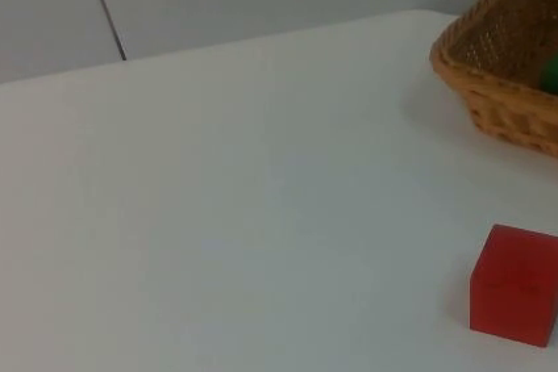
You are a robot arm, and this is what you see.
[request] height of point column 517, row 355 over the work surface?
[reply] 0.0cm
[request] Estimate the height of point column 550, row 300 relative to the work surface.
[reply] 4.4cm
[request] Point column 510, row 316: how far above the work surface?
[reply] 2.3cm
